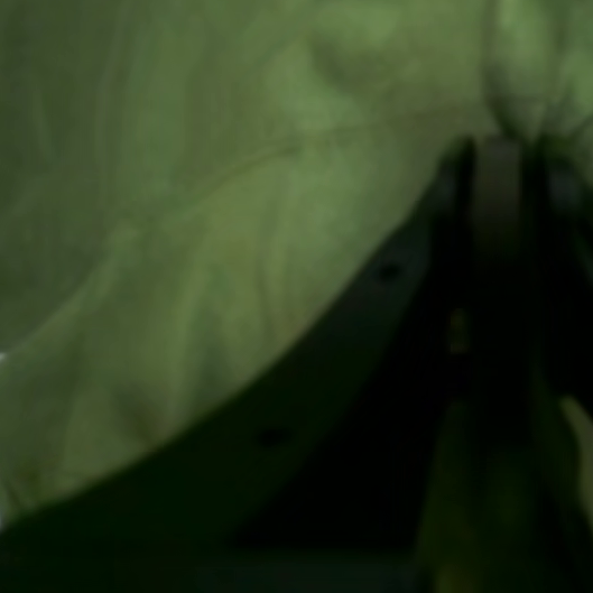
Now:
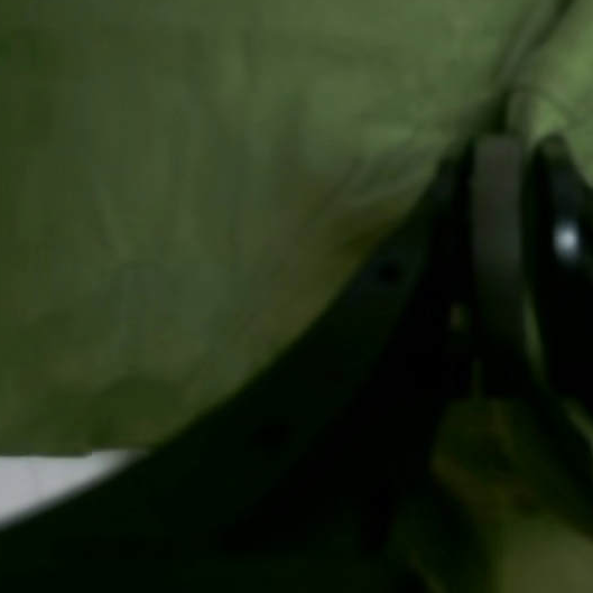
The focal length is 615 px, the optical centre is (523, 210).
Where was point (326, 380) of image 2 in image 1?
on the gripper
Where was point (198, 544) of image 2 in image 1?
on the gripper
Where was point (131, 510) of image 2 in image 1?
on the gripper
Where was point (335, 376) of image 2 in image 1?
on the gripper
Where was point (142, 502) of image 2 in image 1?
on the gripper
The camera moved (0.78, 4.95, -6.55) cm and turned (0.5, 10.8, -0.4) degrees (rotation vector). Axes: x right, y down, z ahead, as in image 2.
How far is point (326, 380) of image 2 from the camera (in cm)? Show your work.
Same point in image 1: it moves with the camera, so can't triangulate
Estimated depth ≈ 6.5 cm
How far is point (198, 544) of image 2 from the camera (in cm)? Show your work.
Same point in image 1: it moves with the camera, so can't triangulate
Estimated depth ≈ 4.7 cm
